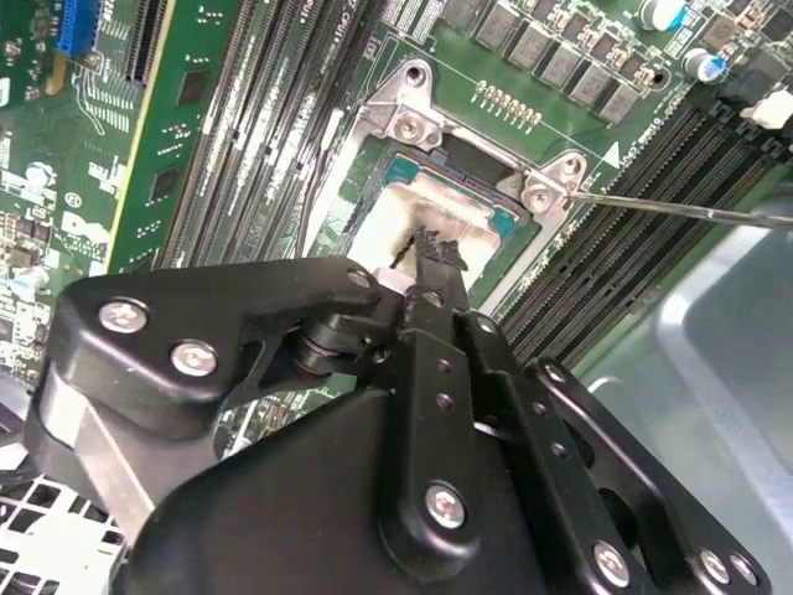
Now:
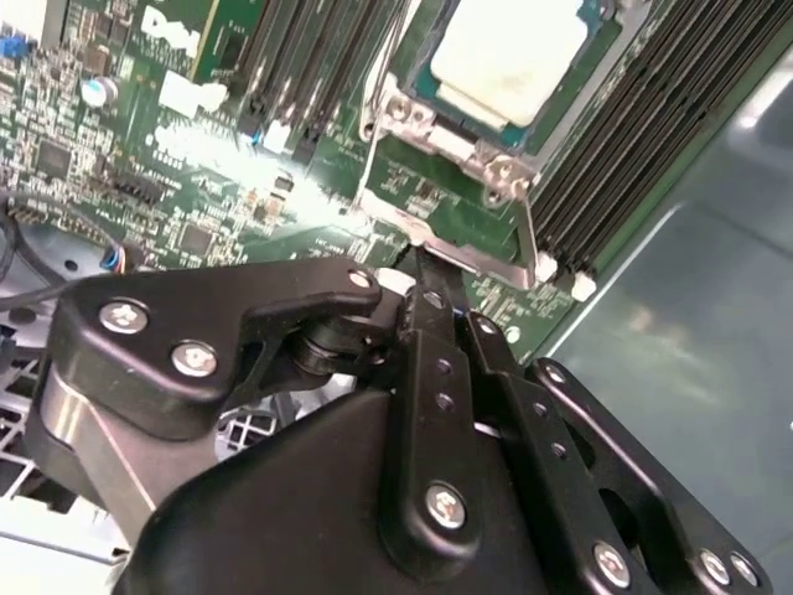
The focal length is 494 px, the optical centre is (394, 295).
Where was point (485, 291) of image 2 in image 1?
hidden
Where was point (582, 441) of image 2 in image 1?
on the gripper
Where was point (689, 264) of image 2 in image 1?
hidden
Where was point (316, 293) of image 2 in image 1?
on the gripper
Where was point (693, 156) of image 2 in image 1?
[622, 332]
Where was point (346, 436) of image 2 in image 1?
on the gripper
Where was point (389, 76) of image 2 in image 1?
hidden
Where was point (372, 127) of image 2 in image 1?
hidden
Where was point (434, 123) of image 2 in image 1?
hidden
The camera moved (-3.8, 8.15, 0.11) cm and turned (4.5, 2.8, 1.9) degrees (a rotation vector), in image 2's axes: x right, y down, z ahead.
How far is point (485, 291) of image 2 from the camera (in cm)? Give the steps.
Match in image 1: hidden, so can't triangulate
Depth ≈ 22.2 cm
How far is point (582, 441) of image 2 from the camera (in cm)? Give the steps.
Match in image 1: it moves with the camera, so can't triangulate
Depth ≈ 10.4 cm
